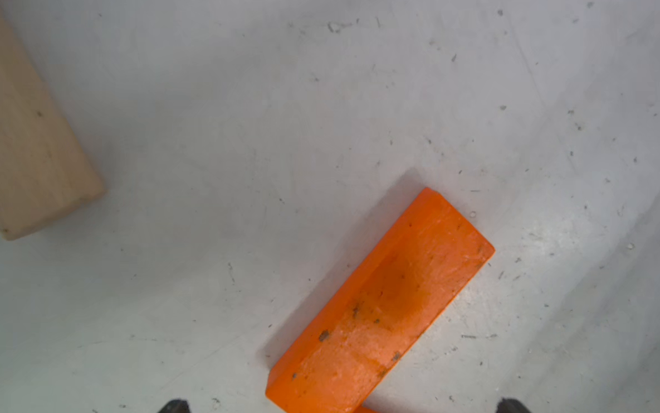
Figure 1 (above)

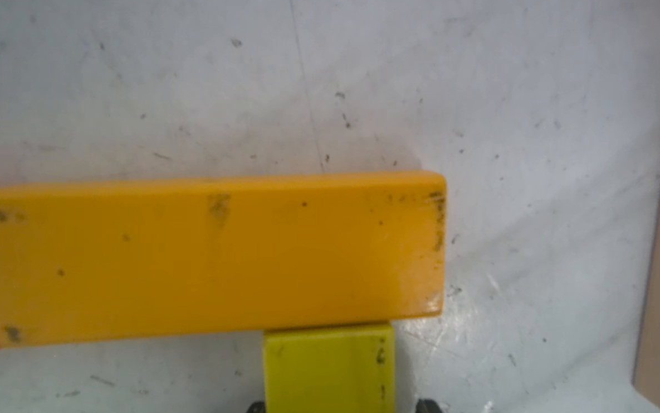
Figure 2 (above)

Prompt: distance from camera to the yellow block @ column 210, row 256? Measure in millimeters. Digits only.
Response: 75

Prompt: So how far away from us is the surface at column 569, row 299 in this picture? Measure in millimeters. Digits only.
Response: 98

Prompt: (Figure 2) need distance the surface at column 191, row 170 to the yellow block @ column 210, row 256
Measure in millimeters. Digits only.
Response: 20

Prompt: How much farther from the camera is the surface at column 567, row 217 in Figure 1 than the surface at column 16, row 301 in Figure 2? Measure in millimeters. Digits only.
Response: 67

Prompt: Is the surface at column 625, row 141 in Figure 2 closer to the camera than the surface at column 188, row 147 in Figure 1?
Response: yep

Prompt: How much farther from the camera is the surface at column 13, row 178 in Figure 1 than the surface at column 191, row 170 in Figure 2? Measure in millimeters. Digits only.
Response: 32

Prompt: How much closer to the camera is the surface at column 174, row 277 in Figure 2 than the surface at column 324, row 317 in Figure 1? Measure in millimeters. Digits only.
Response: 58

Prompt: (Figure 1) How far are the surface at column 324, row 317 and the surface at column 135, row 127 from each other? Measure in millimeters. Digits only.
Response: 88

